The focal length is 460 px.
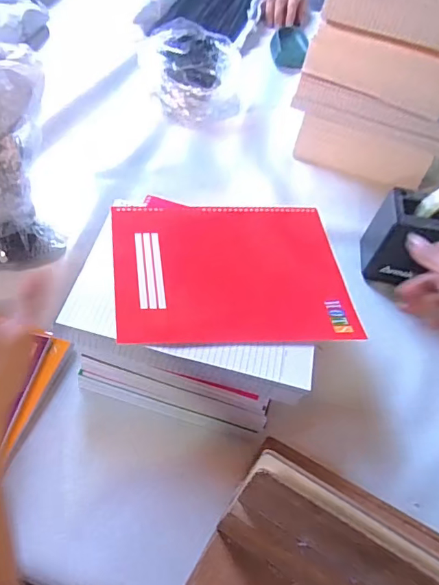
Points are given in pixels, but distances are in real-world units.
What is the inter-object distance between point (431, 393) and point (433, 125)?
1.231ft

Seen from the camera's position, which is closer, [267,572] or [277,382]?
[267,572]

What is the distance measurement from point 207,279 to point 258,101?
549 millimetres

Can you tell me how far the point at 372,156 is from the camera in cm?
81.1

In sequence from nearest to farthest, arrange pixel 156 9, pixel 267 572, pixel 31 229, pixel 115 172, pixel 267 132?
pixel 267 572 → pixel 31 229 → pixel 115 172 → pixel 267 132 → pixel 156 9

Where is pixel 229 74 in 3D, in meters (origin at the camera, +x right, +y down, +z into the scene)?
(0.000, -0.349, 0.871)

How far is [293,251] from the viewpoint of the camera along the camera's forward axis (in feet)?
1.82

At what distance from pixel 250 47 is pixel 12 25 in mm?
453

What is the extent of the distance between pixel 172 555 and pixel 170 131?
0.65 metres

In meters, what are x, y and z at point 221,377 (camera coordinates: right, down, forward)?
(-0.002, 0.086, 0.444)

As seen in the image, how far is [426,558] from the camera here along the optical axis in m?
0.30

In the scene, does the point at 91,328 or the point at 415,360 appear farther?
the point at 415,360

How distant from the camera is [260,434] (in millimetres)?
461

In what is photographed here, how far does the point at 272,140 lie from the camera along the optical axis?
33.05 inches

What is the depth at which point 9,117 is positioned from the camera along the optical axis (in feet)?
1.73

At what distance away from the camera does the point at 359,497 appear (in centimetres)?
43.3

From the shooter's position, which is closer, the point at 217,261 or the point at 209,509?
the point at 209,509

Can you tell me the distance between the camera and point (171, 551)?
0.38 meters

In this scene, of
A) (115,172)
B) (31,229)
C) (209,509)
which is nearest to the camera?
(209,509)

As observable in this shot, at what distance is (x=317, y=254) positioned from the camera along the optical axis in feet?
1.83

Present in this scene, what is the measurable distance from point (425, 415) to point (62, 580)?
1.374 feet

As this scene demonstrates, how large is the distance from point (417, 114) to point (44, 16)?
0.70 metres

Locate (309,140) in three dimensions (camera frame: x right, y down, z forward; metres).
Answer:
(0.124, -0.221, 0.812)
